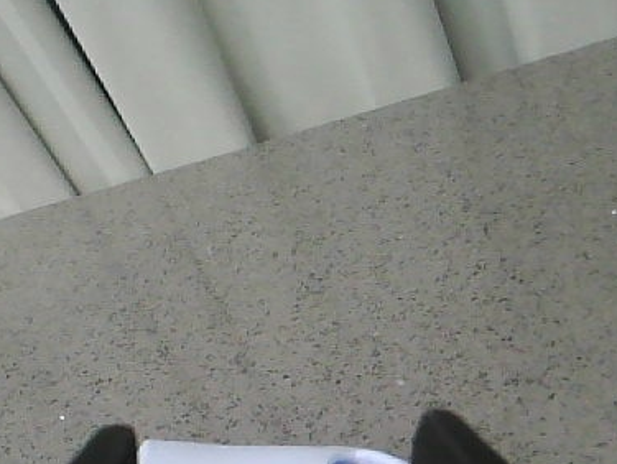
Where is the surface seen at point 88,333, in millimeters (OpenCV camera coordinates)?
(-144, 66, 519)

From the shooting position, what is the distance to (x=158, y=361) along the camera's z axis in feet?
1.535

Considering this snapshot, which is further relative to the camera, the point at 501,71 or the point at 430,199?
the point at 501,71

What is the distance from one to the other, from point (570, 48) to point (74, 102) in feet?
1.250

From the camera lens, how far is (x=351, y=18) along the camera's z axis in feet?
1.946

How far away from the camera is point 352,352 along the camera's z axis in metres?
0.415

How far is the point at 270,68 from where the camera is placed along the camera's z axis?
2.103 ft

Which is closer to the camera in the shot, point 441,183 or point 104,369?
point 104,369

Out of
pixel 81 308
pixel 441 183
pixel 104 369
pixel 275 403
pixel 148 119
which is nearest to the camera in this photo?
pixel 275 403

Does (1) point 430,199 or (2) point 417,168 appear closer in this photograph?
(1) point 430,199

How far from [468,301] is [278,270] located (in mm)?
131

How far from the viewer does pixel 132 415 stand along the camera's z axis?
436 mm

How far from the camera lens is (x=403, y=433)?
361 millimetres

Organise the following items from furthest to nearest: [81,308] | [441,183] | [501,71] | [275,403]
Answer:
[501,71]
[81,308]
[441,183]
[275,403]

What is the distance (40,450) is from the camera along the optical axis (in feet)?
1.441

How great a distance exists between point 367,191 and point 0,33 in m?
0.320

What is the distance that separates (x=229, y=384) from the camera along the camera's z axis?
428 millimetres

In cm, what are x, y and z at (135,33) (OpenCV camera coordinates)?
(-13.1, -15.0, 61.0)

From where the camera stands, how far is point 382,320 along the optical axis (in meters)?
0.427

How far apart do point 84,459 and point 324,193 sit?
0.462m

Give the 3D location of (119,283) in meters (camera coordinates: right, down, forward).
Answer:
(-0.132, 0.036, 0.555)

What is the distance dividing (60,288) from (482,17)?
0.365m

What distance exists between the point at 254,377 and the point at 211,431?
1.51 inches
